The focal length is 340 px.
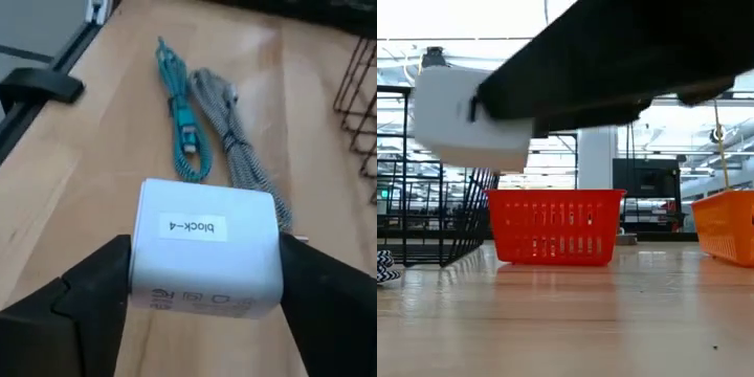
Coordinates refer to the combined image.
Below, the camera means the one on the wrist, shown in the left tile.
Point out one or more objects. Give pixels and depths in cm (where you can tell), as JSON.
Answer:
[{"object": "small white block", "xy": [203, 249], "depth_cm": 9.6}, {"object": "teal cable", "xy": [182, 115]}, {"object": "grey braided cable", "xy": [235, 141]}]

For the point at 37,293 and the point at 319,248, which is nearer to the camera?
the point at 37,293

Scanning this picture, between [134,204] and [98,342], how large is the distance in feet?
0.44

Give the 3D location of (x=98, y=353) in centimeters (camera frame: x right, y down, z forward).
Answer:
(-2.0, 3.6, 7.2)

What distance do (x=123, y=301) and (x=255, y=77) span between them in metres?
0.27

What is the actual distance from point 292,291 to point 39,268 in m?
0.13

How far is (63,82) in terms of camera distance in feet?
0.84

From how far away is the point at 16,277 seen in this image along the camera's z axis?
0.528 ft

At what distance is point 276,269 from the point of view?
0.316 ft

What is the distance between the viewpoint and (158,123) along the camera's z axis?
0.25 metres

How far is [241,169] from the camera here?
0.22m

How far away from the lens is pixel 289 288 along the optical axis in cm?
9.3

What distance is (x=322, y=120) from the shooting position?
0.944 feet

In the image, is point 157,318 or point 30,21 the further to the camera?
point 30,21

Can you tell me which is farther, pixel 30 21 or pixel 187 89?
pixel 30 21

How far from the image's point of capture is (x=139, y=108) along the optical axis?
0.26m

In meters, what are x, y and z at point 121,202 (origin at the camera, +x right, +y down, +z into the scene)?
(-0.040, 0.008, 0.202)

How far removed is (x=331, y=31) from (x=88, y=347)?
1.468 ft
